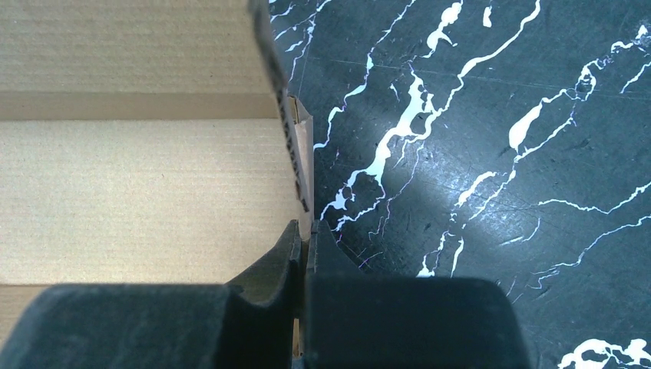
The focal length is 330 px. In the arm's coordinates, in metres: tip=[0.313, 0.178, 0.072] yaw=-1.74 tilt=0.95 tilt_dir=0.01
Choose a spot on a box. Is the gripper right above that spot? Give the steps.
Box: pixel (147, 194)
Where the gripper would land: (334, 221)
Error right in the picture ≈ -0.083 m
Error up in the picture ≈ 0.016 m
Picture right, in the arm's axes = (cos(yaw), sin(yaw)) = (cos(-1.74), sin(-1.74)) = (-0.168, -0.986)
Picture up, in the arm's axes = (-sin(yaw), cos(yaw)) = (0.986, -0.168)
Move = error right × picture right + error up × picture up = -0.083 × (-0.168, -0.986) + 0.016 × (0.986, -0.168) = (0.030, 0.079) m
New position = tip + move = (0.313, 0.178) + (0.030, 0.079) = (0.343, 0.257) m
Distance to move = √(0.030² + 0.079²) = 0.085 m
Lined up (within 0.02 m)? 0.085 ≥ 0.02, so no
